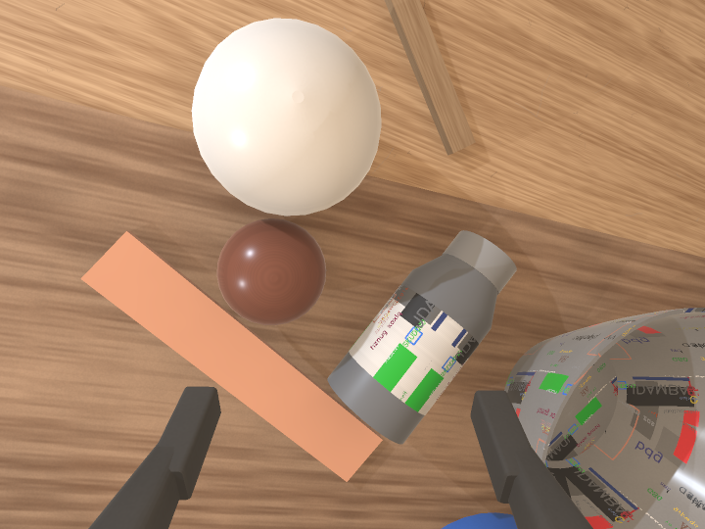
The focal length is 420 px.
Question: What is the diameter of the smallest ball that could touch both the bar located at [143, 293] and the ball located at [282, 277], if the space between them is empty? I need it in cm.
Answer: About 1.1 cm

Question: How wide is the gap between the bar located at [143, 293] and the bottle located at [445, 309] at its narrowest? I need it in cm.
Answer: About 0.8 cm

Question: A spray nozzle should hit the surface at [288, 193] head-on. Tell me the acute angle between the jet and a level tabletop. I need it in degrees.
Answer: About 39°

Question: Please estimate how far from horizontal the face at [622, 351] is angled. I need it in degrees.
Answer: About 64°

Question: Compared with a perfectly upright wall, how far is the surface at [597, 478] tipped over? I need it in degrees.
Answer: About 25°

